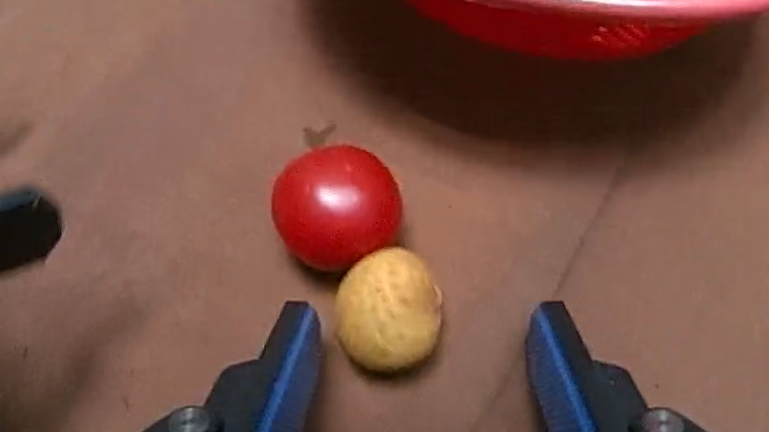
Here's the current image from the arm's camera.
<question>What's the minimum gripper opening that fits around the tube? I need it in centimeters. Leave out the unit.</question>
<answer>Tube not found</answer>
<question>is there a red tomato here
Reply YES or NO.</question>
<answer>YES</answer>
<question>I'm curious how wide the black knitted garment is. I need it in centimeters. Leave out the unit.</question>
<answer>No black knitted garment in this image</answer>
